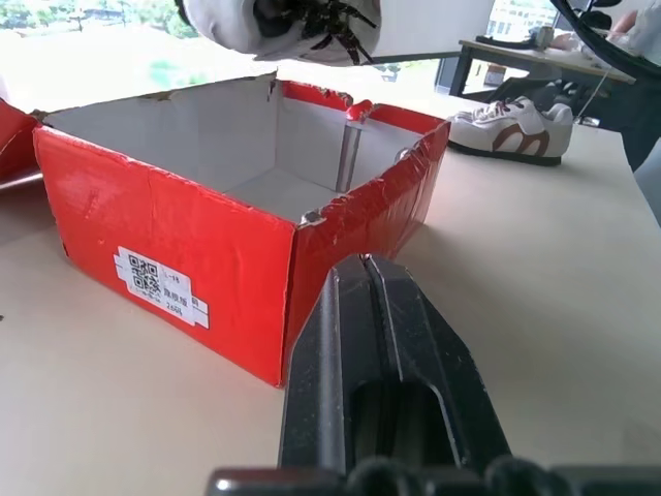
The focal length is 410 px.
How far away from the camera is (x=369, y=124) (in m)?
0.305

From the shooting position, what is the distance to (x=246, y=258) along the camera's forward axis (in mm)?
152

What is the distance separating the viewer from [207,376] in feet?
0.577

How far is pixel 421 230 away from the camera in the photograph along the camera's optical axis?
1.011 ft

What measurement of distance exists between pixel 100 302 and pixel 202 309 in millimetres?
65

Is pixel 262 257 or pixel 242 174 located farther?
pixel 242 174

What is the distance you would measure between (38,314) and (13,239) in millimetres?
74

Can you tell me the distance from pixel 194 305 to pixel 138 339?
0.113ft

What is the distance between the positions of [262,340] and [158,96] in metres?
0.163

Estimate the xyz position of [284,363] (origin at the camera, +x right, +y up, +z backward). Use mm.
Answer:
(-20, -48, -170)

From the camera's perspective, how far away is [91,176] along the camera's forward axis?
0.575 feet

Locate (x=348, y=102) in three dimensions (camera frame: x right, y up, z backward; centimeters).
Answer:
(1.3, 10.7, -29.8)

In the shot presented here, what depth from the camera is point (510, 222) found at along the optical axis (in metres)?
0.340

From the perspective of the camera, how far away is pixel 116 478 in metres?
0.136

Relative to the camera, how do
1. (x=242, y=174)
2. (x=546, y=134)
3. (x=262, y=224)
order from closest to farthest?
(x=262, y=224)
(x=242, y=174)
(x=546, y=134)

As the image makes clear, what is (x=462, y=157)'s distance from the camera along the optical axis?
46.7 cm

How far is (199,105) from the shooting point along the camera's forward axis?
264mm

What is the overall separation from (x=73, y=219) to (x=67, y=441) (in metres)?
0.103

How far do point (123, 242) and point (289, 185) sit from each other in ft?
0.547

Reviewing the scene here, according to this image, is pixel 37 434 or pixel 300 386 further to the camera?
pixel 37 434

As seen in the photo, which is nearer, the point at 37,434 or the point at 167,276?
the point at 37,434

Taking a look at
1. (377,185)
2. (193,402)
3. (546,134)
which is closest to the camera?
(193,402)

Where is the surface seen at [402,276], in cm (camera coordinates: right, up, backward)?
(1.4, -0.5, -7.9)
